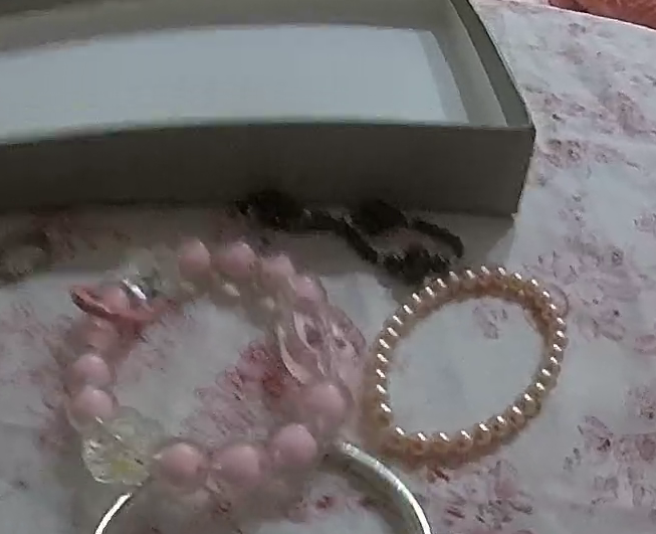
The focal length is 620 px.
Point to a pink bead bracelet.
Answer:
(208,368)

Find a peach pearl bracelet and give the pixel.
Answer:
(471, 364)

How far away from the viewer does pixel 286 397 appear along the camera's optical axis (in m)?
0.152

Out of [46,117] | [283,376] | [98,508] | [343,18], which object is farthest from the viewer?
[343,18]

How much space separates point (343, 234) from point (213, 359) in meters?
0.062

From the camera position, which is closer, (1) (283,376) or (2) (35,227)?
(1) (283,376)

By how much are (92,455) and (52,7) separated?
0.325 metres

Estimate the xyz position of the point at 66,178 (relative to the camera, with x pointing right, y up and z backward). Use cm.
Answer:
(-8.9, 3.4, -20.2)

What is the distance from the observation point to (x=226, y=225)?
20.4 centimetres

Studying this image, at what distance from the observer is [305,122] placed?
0.610 ft

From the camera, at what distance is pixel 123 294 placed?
171mm

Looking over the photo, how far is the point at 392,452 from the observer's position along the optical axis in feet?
0.461

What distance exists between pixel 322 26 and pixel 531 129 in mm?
191

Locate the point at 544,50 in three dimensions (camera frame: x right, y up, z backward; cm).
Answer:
(12.7, 13.1, -33.4)

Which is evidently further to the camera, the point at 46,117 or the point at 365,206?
the point at 46,117

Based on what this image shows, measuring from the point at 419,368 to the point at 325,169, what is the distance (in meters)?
0.074

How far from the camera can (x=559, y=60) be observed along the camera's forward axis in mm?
323

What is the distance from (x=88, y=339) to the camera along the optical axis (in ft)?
0.535

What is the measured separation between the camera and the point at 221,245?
7.71 inches
